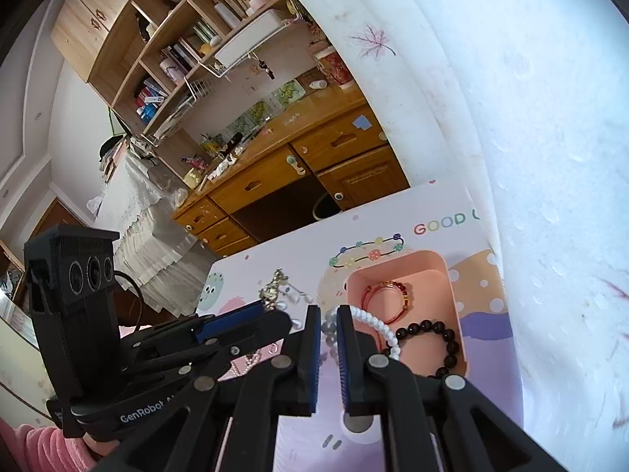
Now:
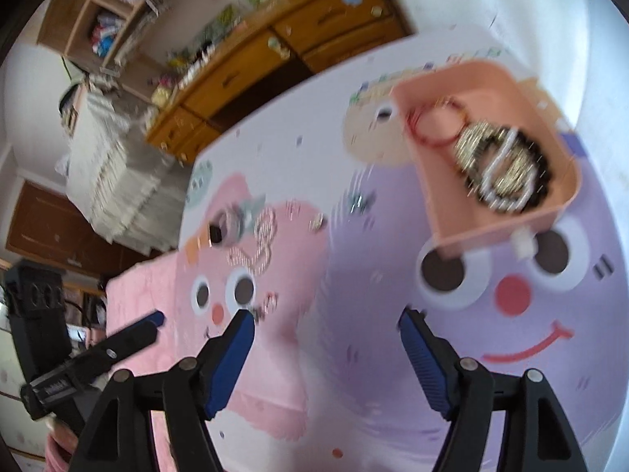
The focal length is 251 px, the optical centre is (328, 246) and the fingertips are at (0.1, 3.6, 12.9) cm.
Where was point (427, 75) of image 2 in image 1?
[384, 262]
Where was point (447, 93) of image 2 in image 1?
[400, 274]
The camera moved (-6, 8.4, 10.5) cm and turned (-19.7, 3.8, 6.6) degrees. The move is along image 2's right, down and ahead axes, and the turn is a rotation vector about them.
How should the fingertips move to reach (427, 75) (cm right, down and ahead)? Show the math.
Same point in image 1: (384, 262)
Lens distortion: too large to triangulate
Depth by eye: about 19.8 cm
Right of the camera: about 10.2 cm
Down from the camera: about -17.5 cm
From the fingertips = (right, down, depth) - fingertips = (10.2, -17.5, 19.8) - (0.1, 3.6, 12.9) = (10.1, -21.1, 6.9) cm
Would closing now pinch that exact spot? no
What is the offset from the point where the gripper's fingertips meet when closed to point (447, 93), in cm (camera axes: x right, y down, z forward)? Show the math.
Same point in image 1: (400, 274)
Lens distortion: too large to triangulate
Depth by eye: about 21.6 cm
Right of the camera: about 13.1 cm
Down from the camera: about -17.0 cm
From the fingertips = (right, down, depth) - fingertips = (13.1, -17.0, 21.6) - (0.1, 3.6, 12.9) = (13.0, -20.6, 8.7) cm
Would closing now pinch that exact spot? no
